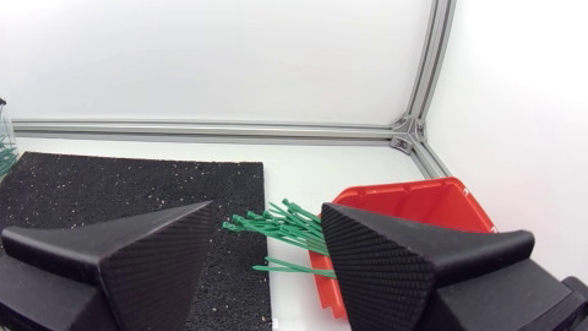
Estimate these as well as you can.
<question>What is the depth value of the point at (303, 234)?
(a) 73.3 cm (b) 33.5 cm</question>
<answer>b</answer>
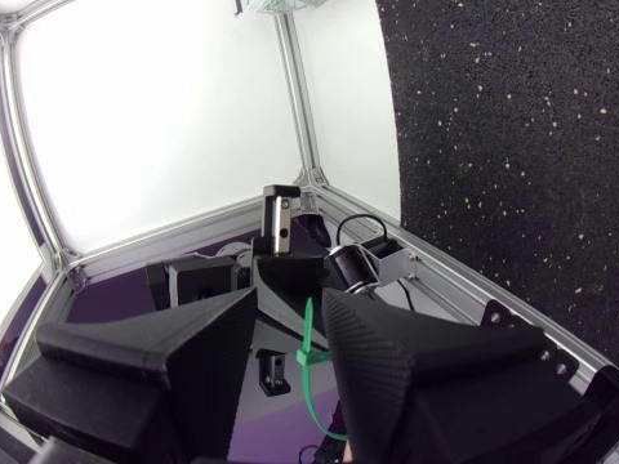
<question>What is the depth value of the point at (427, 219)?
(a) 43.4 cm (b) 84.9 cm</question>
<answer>a</answer>
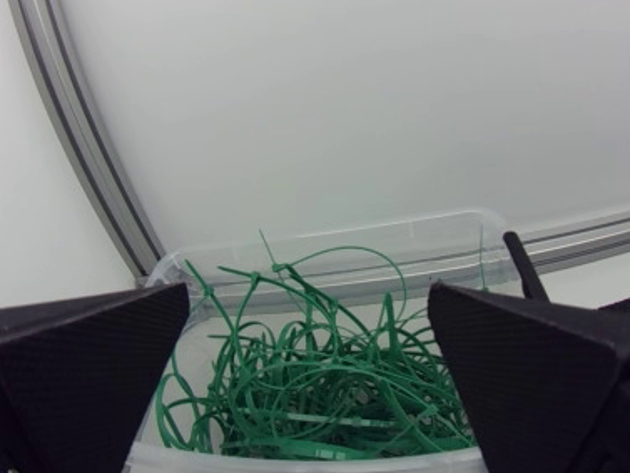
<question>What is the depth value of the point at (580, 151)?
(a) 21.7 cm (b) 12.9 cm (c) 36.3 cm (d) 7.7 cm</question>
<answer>c</answer>
